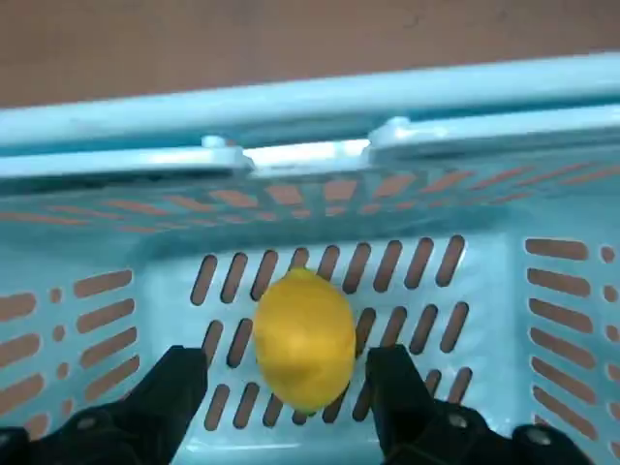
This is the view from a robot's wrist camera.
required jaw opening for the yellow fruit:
2.3 inches.
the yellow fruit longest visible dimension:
3.4 inches.
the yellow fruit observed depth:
8.3 inches.
